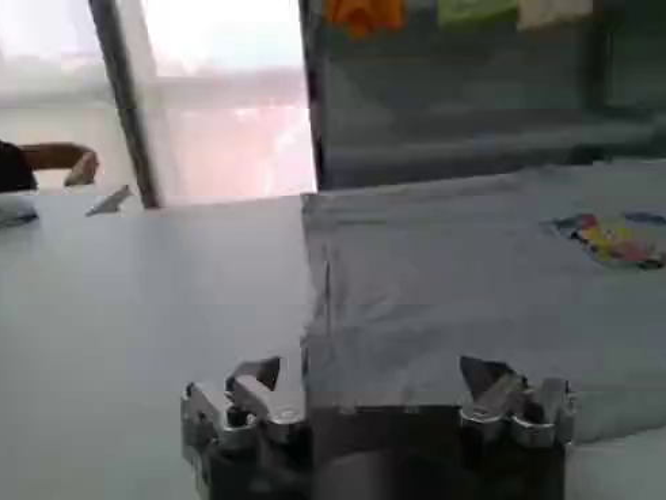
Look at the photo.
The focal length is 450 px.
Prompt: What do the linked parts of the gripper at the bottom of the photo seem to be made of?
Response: They seem to be made mostly of metal.

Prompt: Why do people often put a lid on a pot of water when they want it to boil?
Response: The lid traps heat and steam, so the water boils sooner.

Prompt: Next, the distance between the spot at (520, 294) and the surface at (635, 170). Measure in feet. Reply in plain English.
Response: Straight line: 1.4 feet.

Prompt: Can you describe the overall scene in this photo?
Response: A gripper with two jaws faces a pale tabletop with a light grey fabric item spread over its right side. Bright windows are behind the table on the left, and part of a person's arm shows at the left edge. A few colourful items hang along the top right.

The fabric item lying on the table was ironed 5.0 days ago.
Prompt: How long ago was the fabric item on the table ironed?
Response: 5.0 days ago

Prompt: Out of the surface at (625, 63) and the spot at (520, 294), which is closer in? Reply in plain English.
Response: The spot at (520, 294) is in front.

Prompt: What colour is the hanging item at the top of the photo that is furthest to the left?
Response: Orange

